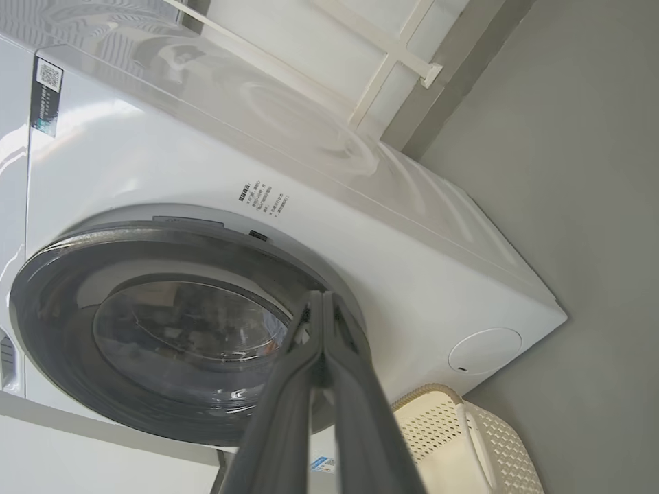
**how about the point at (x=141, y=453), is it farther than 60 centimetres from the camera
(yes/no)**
yes

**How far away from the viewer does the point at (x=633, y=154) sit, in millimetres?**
It's about 471 millimetres away.

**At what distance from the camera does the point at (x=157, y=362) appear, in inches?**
About 20.7 inches.

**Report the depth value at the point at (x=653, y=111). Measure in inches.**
The depth is 18.3 inches.

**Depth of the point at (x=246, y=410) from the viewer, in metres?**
About 0.528 metres.

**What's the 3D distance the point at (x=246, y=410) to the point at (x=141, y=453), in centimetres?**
Just about 109.4 centimetres.

